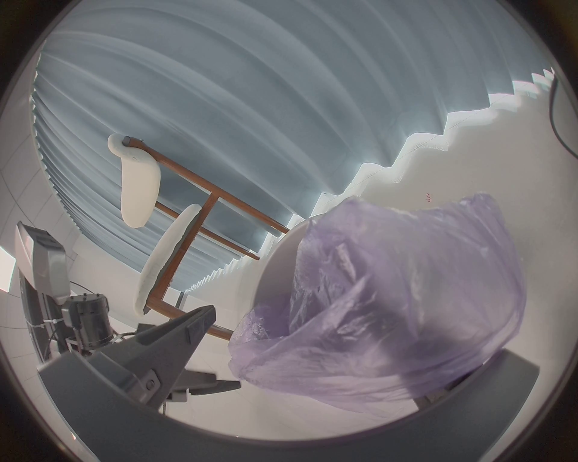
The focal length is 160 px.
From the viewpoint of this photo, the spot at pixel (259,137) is 19.2 in away.
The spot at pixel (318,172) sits 19.7 in from the camera.
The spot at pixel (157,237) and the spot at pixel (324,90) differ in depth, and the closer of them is the spot at pixel (324,90).
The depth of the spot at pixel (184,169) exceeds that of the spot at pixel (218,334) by 3.4 in.
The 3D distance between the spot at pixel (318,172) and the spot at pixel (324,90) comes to 9.9 in.
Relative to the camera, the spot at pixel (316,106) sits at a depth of 15.4 in.
